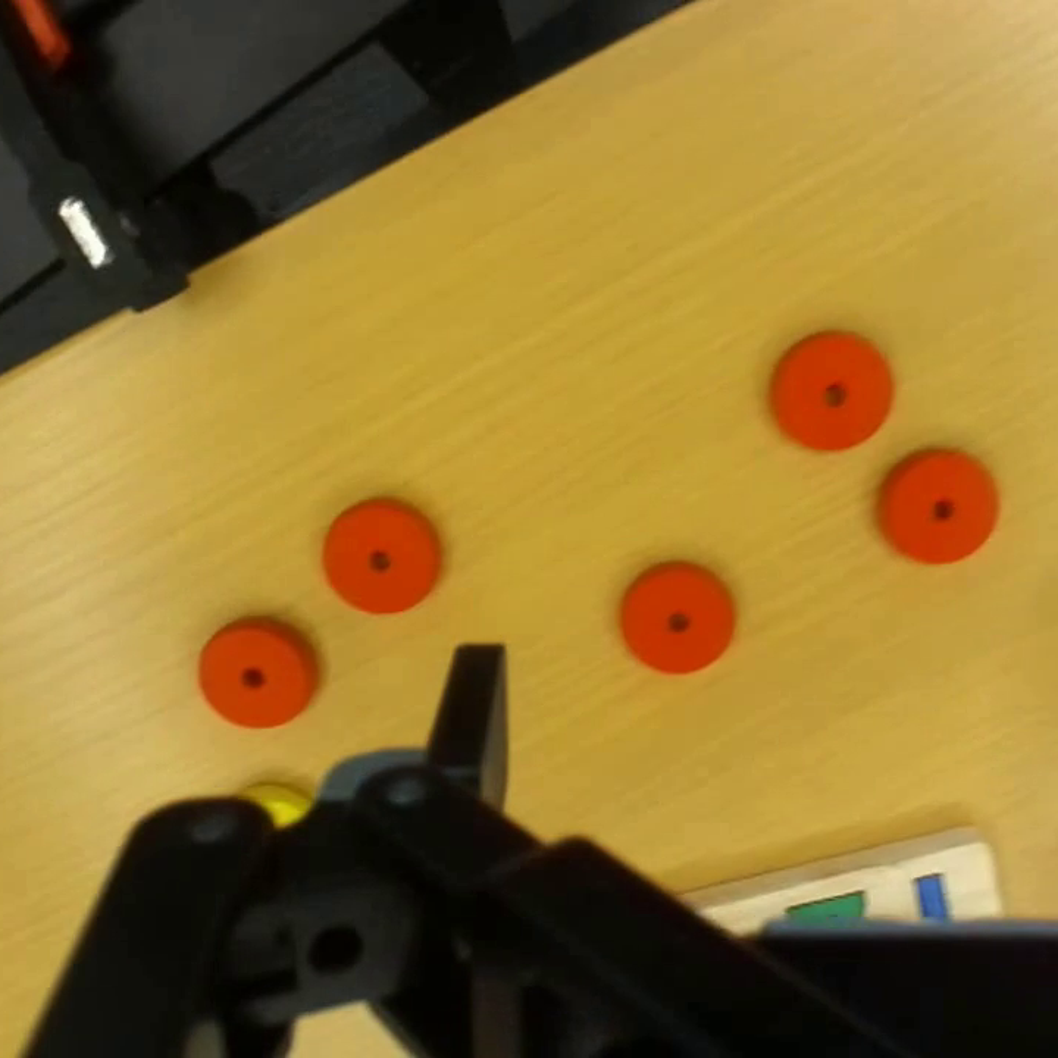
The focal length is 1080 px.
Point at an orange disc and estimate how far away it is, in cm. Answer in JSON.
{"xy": [679, 604], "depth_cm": 34.7}
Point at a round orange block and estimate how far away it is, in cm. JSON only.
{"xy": [254, 659], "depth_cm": 34.8}
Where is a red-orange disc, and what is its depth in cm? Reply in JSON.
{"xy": [939, 509], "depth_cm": 34.5}
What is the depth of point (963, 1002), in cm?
8.8
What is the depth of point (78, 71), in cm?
31.3
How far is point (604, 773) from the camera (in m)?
0.373
